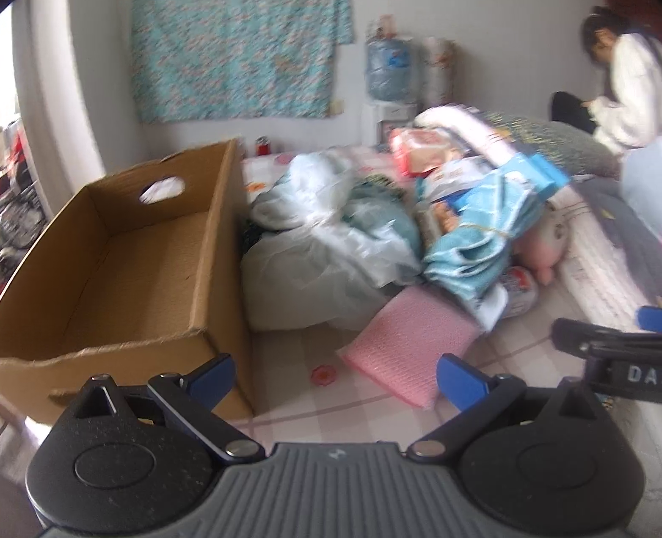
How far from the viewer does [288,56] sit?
158.0 centimetres

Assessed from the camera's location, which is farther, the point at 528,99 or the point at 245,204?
the point at 528,99

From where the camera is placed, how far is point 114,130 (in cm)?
135.5

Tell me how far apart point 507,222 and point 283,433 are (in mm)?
284

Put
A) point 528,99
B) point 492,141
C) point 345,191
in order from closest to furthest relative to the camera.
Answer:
point 345,191 < point 492,141 < point 528,99

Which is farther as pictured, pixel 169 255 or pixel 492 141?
pixel 492 141

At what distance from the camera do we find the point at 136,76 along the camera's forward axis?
1417mm

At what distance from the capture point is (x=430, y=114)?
28.56 inches

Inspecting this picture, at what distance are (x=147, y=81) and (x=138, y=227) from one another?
1652mm

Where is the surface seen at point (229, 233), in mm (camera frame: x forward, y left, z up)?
(284, 94, 33)

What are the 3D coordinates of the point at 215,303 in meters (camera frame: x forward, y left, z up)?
(0.200, 0.076, -0.022)

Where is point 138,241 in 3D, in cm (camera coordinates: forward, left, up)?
(45.8, 31.9, 4.9)

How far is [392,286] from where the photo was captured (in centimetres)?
30.2

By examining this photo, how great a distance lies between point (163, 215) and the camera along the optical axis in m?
0.489

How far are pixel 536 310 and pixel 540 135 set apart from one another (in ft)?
1.390

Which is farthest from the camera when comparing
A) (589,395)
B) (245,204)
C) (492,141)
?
(492,141)

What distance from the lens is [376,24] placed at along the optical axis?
140.9 centimetres

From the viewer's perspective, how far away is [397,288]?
0.303m

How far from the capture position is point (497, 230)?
282 mm

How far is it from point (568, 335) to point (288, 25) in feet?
6.562

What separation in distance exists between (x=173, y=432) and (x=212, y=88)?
203.7 centimetres

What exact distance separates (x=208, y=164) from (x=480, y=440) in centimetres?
50.4

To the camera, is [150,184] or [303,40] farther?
[303,40]
